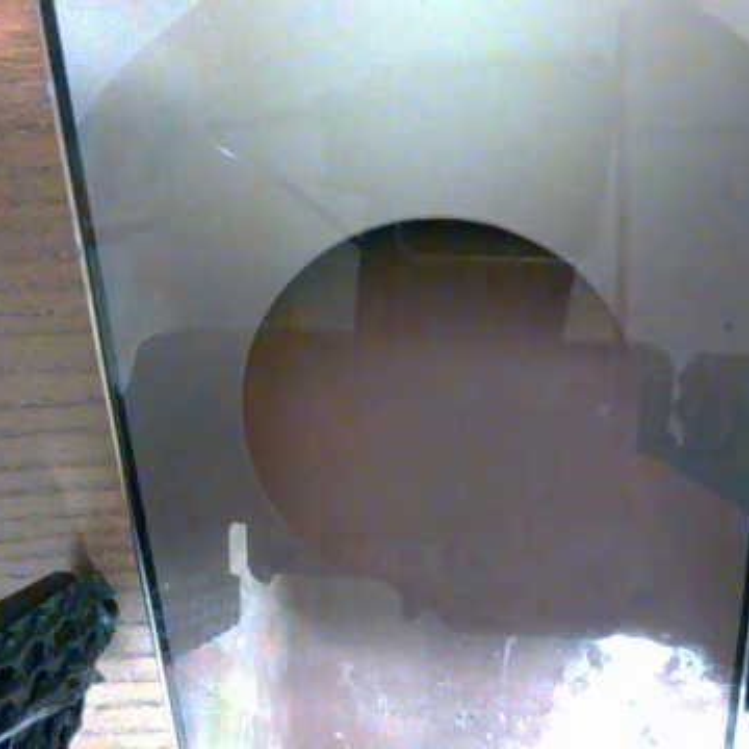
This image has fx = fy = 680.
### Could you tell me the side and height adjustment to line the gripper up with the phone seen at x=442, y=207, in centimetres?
0.3 cm right and 5.5 cm up.

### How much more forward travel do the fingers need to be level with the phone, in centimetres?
Approx. 0.9 cm.

